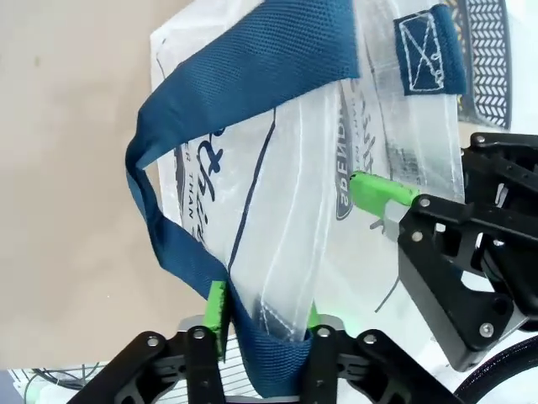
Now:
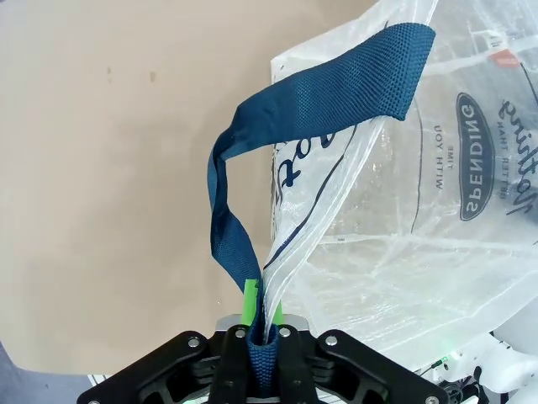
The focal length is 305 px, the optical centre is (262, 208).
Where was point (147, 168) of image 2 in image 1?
[23, 158]
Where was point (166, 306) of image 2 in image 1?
[49, 301]
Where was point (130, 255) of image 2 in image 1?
[11, 249]
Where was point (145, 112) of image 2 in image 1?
[24, 97]
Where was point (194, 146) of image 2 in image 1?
[70, 133]
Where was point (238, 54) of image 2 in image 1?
[124, 32]
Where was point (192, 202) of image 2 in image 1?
[66, 193]
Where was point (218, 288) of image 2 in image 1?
[97, 283]
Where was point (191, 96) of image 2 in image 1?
[70, 79]
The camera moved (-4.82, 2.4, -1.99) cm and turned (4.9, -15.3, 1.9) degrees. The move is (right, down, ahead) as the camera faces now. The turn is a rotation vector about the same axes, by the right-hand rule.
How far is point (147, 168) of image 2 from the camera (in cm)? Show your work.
In image 1: (23, 158)
Lens distortion: too large to triangulate
Depth by eye ≈ 33.6 cm
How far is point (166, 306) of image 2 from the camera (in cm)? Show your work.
In image 1: (49, 301)
Lens distortion: too large to triangulate
Depth by eye ≈ 36.6 cm
